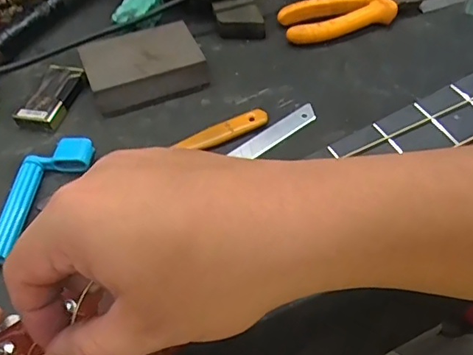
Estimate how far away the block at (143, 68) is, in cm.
44.2
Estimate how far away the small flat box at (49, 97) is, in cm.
42.0
